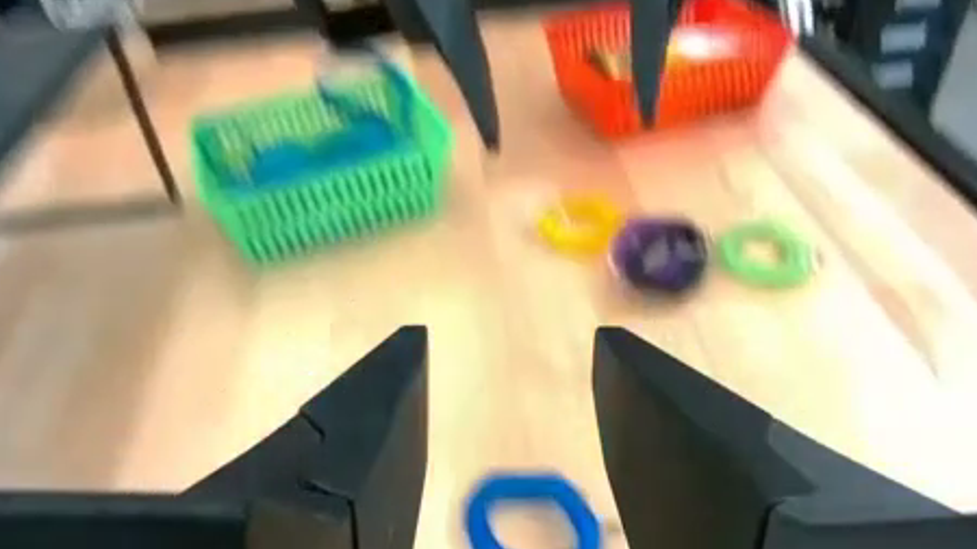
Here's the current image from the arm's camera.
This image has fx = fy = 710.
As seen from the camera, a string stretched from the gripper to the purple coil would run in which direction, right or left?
Right
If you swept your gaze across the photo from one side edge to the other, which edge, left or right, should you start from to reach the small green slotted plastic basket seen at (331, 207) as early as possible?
Left
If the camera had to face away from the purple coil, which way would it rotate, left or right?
Left
